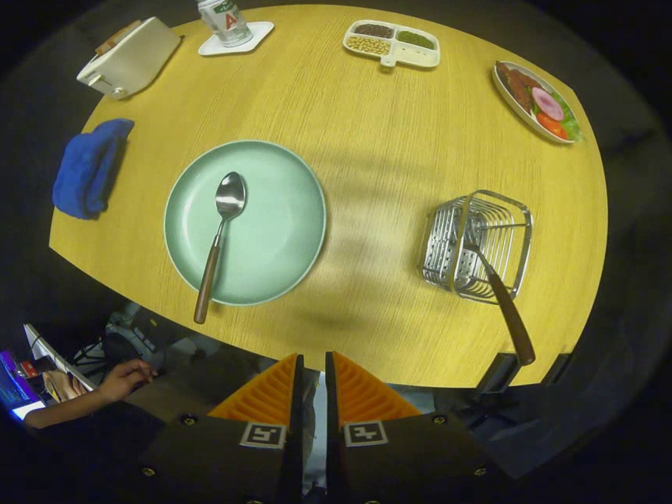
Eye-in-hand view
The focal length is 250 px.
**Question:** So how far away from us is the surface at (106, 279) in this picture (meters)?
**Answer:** 0.31

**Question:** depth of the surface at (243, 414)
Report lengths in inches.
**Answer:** 3

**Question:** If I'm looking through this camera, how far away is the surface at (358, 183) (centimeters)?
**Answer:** 29

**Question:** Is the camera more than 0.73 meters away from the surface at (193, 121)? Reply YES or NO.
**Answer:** NO

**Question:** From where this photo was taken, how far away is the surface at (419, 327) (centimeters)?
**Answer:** 30

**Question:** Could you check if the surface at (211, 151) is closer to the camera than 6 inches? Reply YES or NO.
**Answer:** NO

